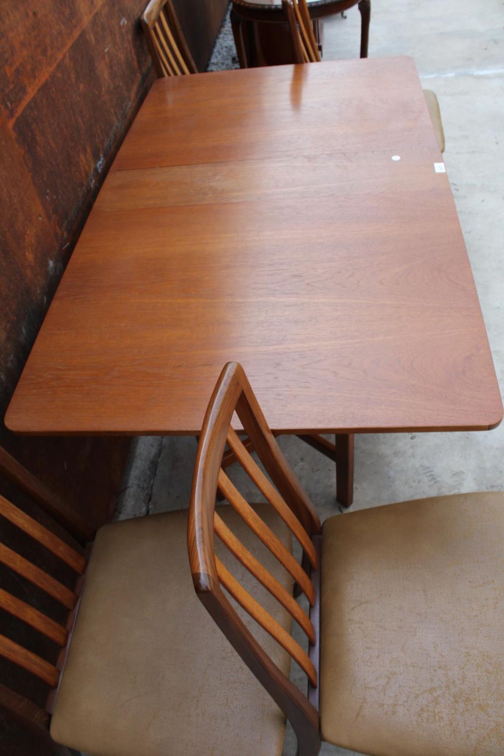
Does the table leg at pixel <345, 468> have a width larger than 0.24 ft? (yes/no) -> No.
Which one's further back, the beige vinyl seat cushion at pixel <435, 116> or the table leg at pixel <345, 468>? Answer in a sentence. -> Of the beige vinyl seat cushion at pixel <435, 116> and the table leg at pixel <345, 468>, the camera is farther from the beige vinyl seat cushion.
